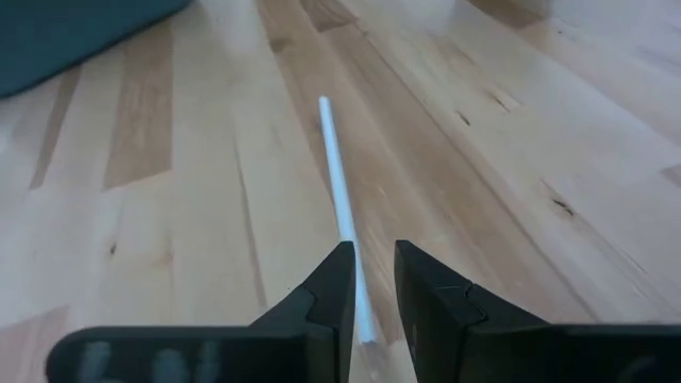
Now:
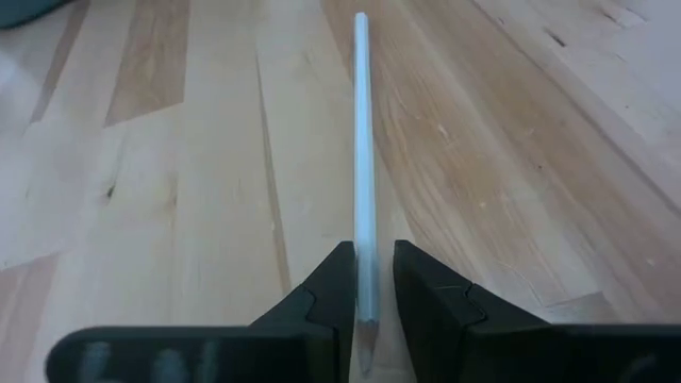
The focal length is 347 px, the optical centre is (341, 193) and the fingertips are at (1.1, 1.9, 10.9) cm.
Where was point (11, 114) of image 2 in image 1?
[10, 181]
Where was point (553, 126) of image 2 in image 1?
[459, 186]
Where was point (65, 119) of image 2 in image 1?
[64, 185]
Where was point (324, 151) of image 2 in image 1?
[293, 211]
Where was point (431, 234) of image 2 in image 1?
[375, 274]
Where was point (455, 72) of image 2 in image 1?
[392, 145]
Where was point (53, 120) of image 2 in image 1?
[53, 186]
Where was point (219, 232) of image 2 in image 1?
[210, 281]
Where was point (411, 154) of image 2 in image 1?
[357, 211]
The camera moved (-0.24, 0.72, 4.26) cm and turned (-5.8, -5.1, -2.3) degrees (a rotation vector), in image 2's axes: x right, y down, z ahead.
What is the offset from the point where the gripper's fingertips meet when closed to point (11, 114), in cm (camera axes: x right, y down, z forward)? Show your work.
Match in image 1: (10, 181)
Lens distortion: small
Without the rotation = (10, 181) rotated by (5.8, 5.1, 2.3) degrees = (63, 136)
Parallax in x = 63 - 11 = 52 px
Pixels from centre = 63 - 341 = -278 px
Depth = (focal length · move right - pixels from centre · move ahead) / parallax = (347 · (-0.24) - (-278) · 4.26) / 52 = (-83.28 - (-1184.28)) / 52 = 1101 / 52 = 21.2 cm
Right of the camera ≈ -20.5 cm
Down from the camera ≈ -4.9 cm
Offset = (right, down, depth) - fingertips = (-20.5, -4.9, 21.2) - (1.1, 1.9, 10.9) = (-21.6, -6.8, 10.3) cm
Would the fingertips close on that exact spot? no
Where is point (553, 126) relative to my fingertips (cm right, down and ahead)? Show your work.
Match in image 1: (459, 186)
Lens distortion: small
Without the rotation = (459, 186) rotated by (5.8, 5.1, 2.3) degrees = (496, 155)
Parallax in x = 496 - 553 = -57 px
Pixels from centre = 496 - 341 = 155 px
Depth = (focal length · move right - pixels from centre · move ahead) / parallax = (347 · (-0.24) - 155 · 4.26) / (-57) = (-83.28 - 660.3) / (-57) = -743.58 / (-57) = 13.0 cm
Right of the camera ≈ 8.1 cm
Down from the camera ≈ -2.6 cm
Offset = (right, down, depth) - fingertips = (8.1, -2.6, 13.0) - (1.1, 1.9, 10.9) = (7.0, -4.5, 2.1) cm
Would the fingertips close on that exact spot? no
